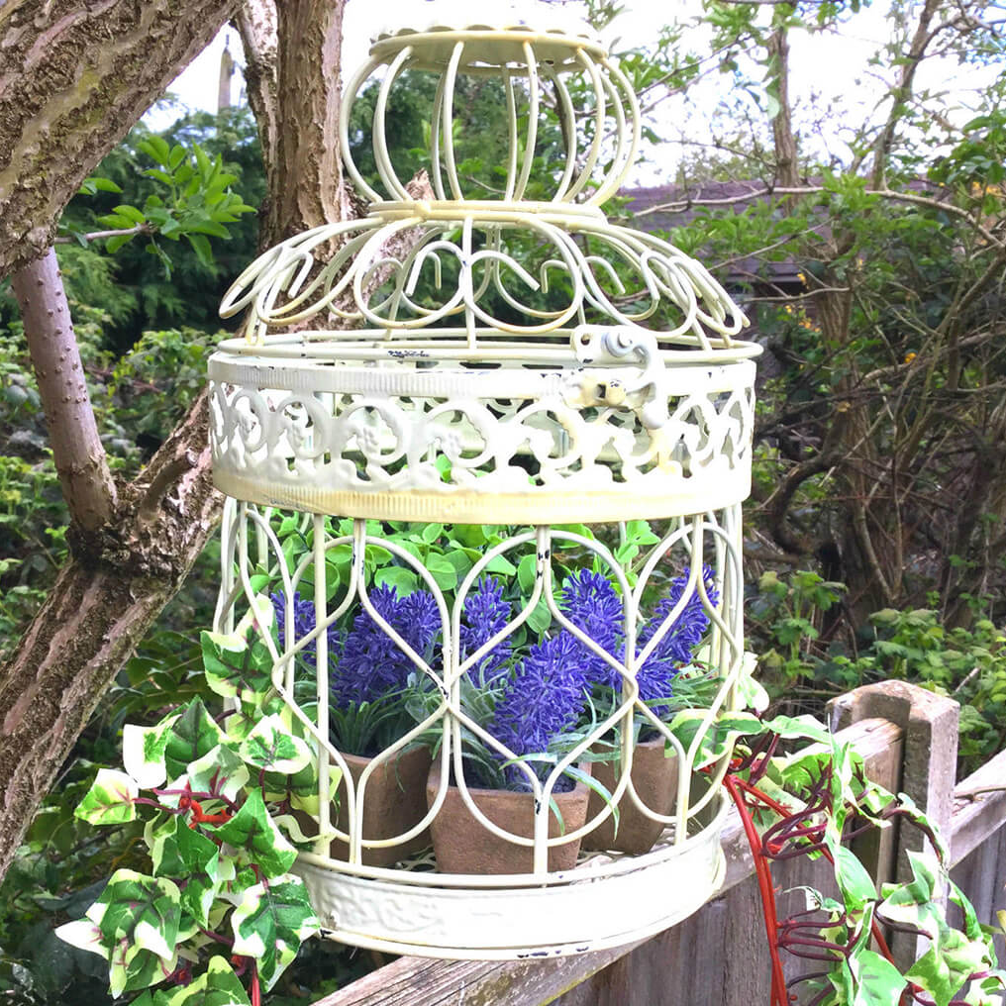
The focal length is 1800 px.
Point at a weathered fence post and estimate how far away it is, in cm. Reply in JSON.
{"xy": [914, 768], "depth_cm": 120.9}
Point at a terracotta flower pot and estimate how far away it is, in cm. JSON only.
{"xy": [503, 813], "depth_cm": 74.1}
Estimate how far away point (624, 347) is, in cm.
70.0
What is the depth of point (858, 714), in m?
1.23
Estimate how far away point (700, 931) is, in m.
1.10
